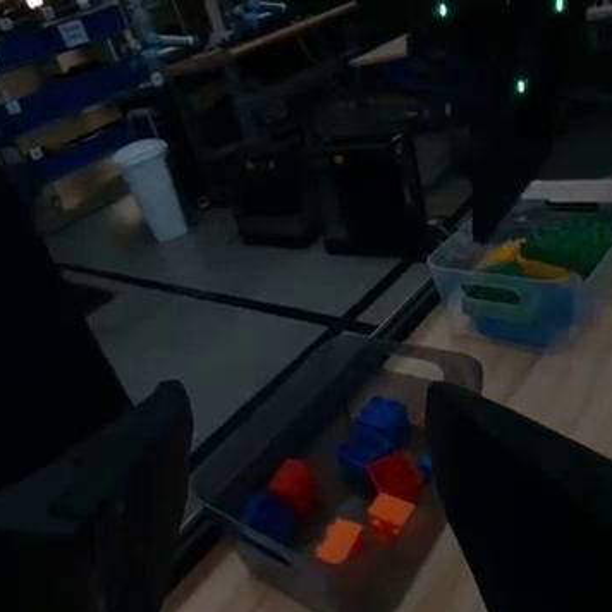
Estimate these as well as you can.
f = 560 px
For alignment with the blue brick @ (382, 415), is a left correction of the hand required? True or false?
false

how far do the fingers have to go forward to get to the blue brick @ (382, 415)
Tell me briefly.
30.6 centimeters.

wrist cam says up or down from the tool axis for the blue brick @ (382, 415)? Tell me briefly.
Needs to go down.

